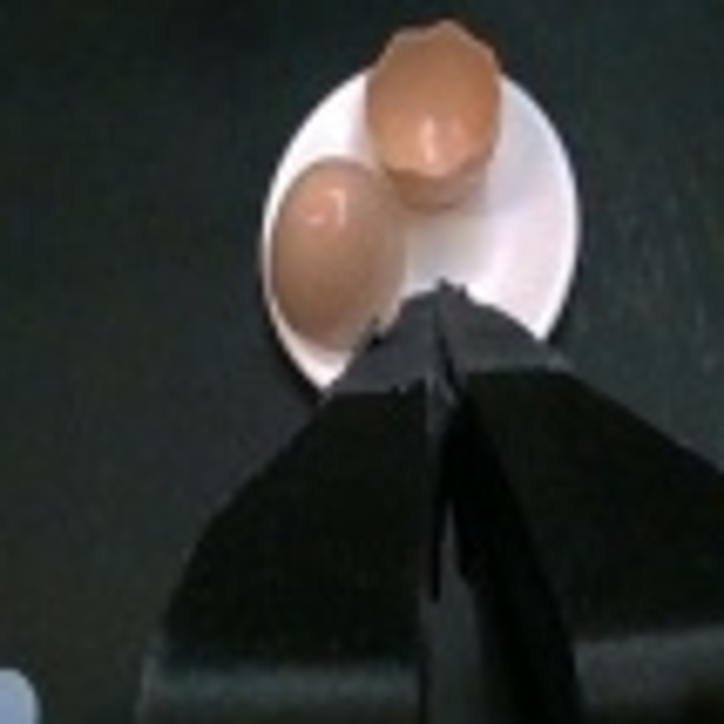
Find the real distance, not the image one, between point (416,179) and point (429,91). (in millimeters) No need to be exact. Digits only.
23
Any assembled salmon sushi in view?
no
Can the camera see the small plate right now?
yes
